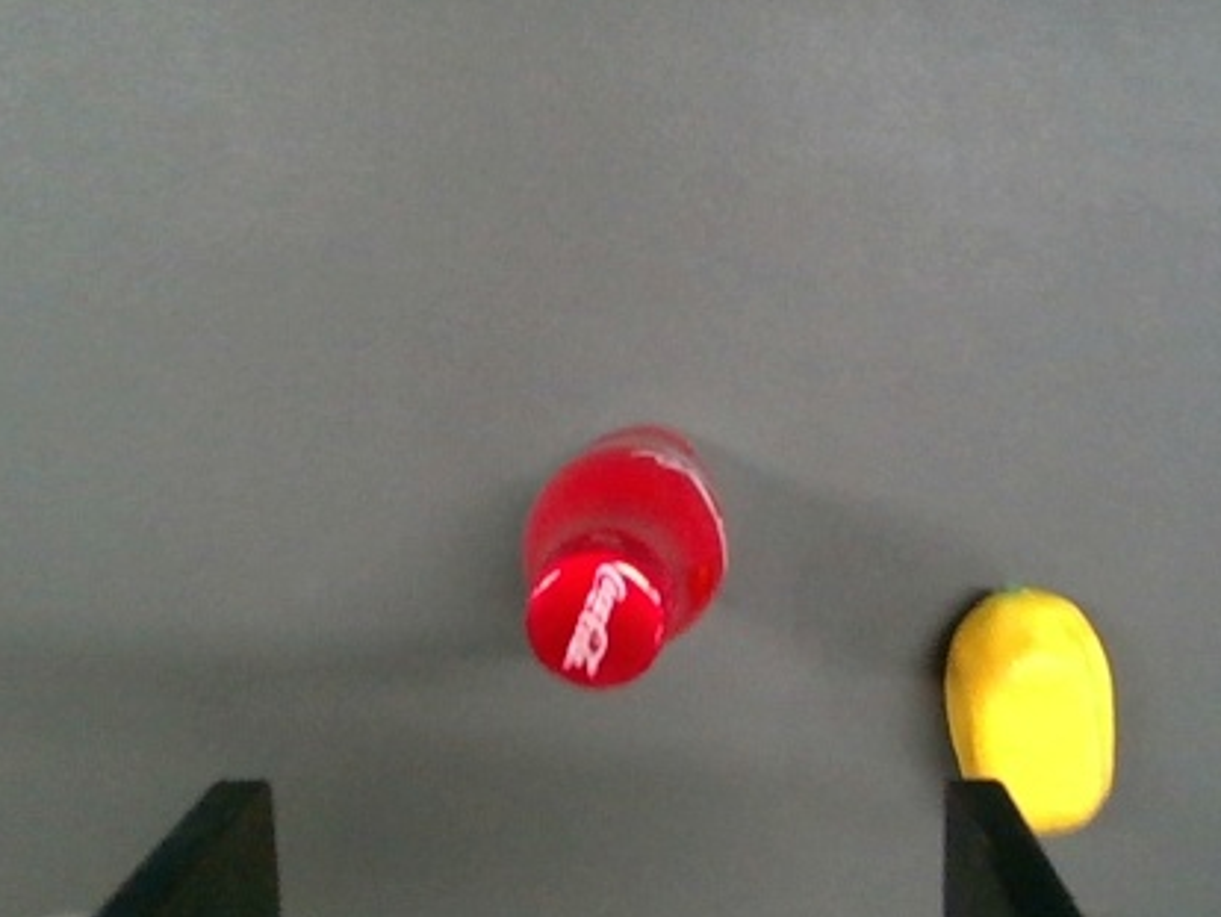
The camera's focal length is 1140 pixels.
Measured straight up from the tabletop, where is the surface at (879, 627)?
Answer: ~0.0 inches
